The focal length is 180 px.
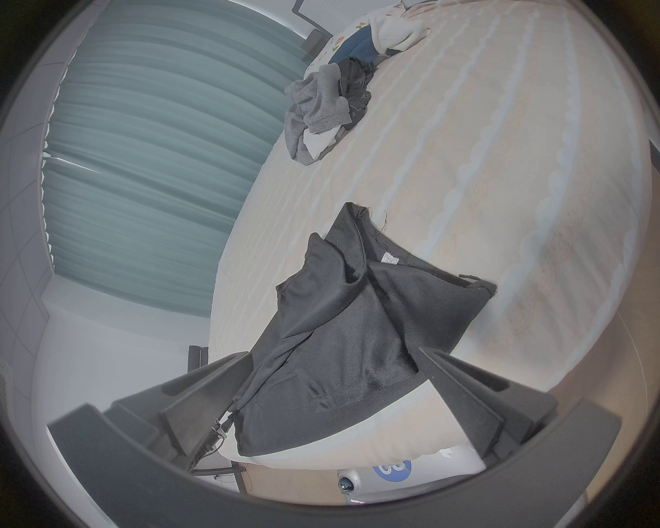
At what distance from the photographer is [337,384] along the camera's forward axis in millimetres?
155

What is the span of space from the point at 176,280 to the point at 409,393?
97.00 inches

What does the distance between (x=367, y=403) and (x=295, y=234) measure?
0.302m

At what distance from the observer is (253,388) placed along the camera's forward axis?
0.300 m

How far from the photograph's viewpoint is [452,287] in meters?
0.111

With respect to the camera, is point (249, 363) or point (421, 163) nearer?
point (249, 363)

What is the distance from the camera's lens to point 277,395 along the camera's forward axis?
0.240 meters

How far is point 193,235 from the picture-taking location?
1.496 meters

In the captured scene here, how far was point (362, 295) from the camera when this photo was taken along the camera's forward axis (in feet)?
0.552

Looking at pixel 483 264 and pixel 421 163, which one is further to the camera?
pixel 421 163

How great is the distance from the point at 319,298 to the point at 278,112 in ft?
5.268

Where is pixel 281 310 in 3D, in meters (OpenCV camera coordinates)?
(-0.079, 0.074, 0.278)

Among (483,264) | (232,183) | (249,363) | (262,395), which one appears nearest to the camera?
(249,363)

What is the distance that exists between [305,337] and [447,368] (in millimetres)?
185

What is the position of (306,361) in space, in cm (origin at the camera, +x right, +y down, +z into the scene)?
(-3.0, 12.2, 20.7)

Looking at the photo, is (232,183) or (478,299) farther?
(232,183)

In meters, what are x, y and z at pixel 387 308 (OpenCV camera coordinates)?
(0.051, 0.039, 0.148)

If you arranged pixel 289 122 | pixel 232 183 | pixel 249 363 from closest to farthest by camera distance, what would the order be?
pixel 249 363 → pixel 289 122 → pixel 232 183

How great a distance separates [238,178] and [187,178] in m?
0.453

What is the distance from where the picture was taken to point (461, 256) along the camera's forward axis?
119mm

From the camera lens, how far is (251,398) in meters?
0.307

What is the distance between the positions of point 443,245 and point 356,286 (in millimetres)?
88

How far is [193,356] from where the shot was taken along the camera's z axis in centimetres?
178.8
